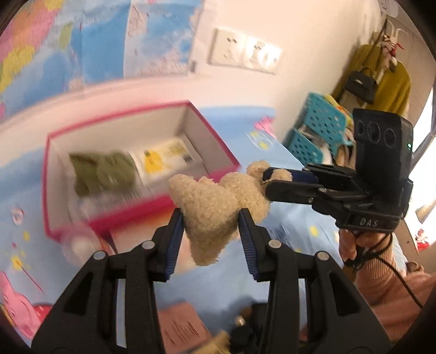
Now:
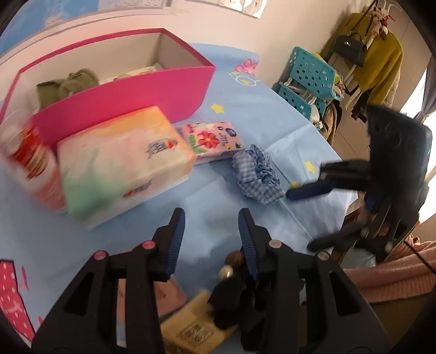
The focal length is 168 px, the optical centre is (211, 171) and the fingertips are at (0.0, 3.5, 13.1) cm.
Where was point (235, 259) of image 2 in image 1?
[246, 313]
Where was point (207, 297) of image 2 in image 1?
[226, 336]
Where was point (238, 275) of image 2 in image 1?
[248, 325]
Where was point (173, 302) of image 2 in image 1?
[202, 338]
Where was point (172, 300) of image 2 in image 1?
[202, 337]
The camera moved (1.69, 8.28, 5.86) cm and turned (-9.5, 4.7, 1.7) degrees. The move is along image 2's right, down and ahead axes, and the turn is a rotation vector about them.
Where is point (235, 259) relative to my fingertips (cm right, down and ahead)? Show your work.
Same point in image 1: (246, 313)
Lens distortion: too large to triangulate
Estimated depth ≈ 14.2 cm
Right of the camera ≈ 2.3 cm
Down from the camera ≈ 8.3 cm
From the fingertips = (right, down, depth) - fingertips = (2.3, 8.3, 14.2) - (0.0, 3.5, 13.1) = (2.3, 4.8, 1.1) cm
Between the fingers? no
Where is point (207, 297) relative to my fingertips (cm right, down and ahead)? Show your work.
Same point in image 1: (226, 336)
Lens distortion: too large to triangulate
Estimated depth ≈ 11.4 cm
Right of the camera ≈ -0.4 cm
Down from the camera ≈ 10.8 cm
From the fingertips = (right, down, depth) - fingertips = (-0.4, 10.8, 11.4) - (0.0, 3.5, 13.1) = (-0.4, 7.3, -1.7) cm
Between the fingers? no
